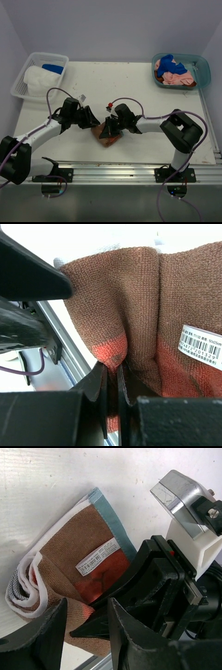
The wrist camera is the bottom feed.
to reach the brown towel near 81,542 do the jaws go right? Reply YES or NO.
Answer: NO
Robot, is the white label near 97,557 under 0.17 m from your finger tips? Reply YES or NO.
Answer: YES
